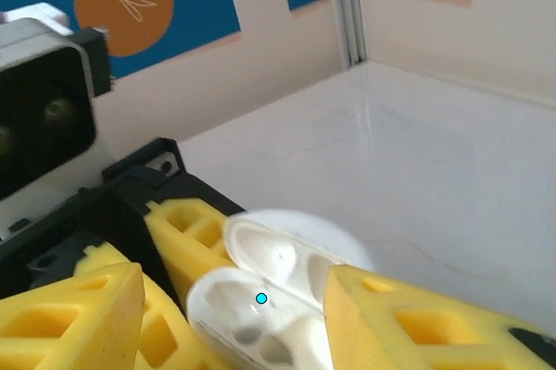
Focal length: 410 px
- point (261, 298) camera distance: 4 inches.
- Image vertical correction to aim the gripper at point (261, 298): Down.
